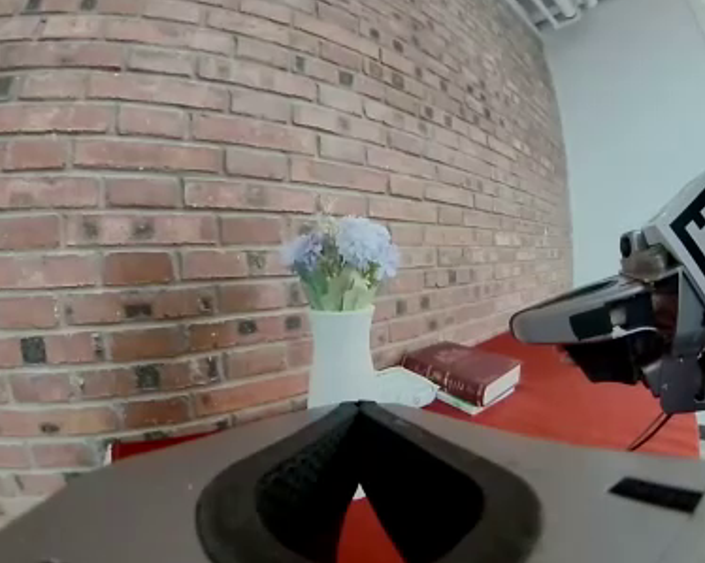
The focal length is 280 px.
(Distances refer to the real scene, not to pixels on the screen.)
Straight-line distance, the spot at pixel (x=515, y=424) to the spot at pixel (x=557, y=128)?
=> 177 cm
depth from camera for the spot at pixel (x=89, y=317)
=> 33 cm
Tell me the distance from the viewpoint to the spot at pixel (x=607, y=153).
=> 127 cm
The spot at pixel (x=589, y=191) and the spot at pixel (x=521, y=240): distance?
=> 92 cm
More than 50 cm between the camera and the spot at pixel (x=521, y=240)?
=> yes
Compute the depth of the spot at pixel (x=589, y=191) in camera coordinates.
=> 140 cm
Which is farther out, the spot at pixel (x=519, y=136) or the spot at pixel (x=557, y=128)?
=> the spot at pixel (x=557, y=128)
